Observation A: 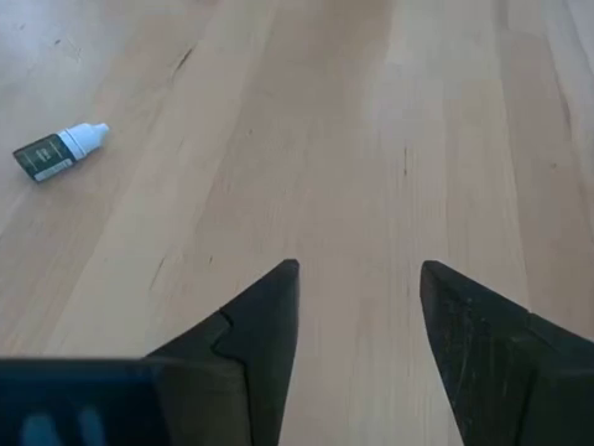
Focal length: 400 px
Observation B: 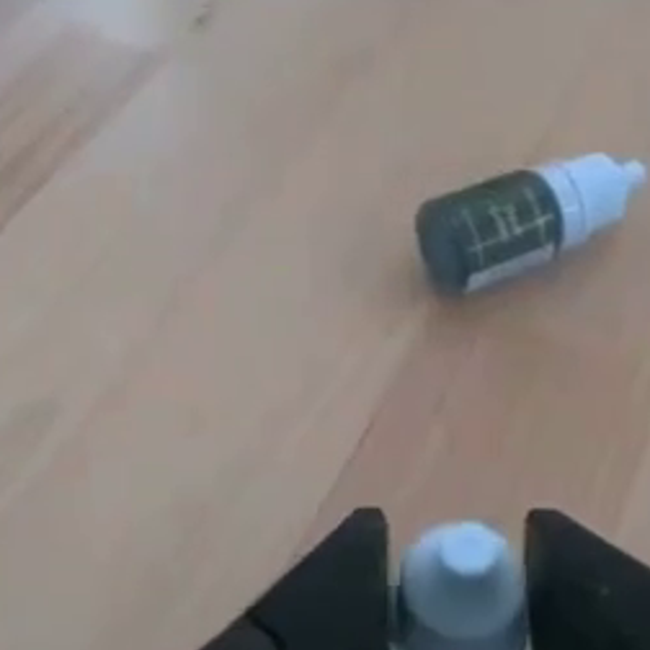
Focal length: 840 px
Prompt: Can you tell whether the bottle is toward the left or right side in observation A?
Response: Left.

